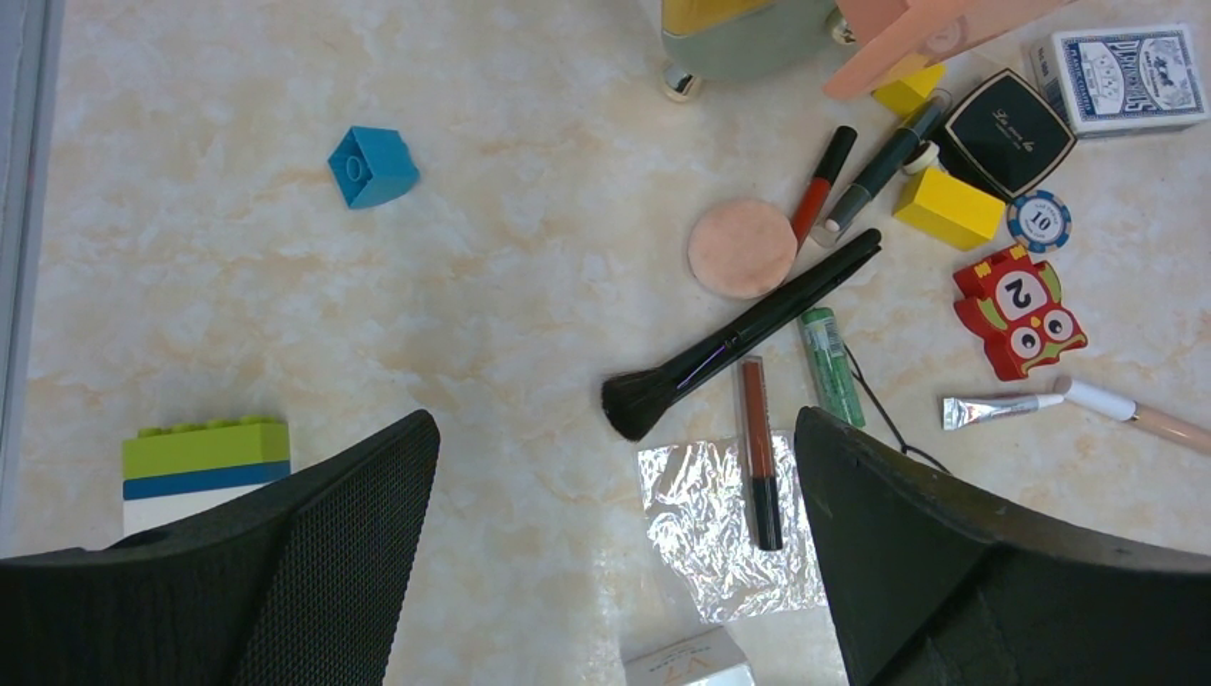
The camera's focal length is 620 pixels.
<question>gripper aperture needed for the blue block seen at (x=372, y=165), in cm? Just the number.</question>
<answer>4.2</answer>
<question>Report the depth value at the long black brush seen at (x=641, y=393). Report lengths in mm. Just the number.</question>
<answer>327</answer>
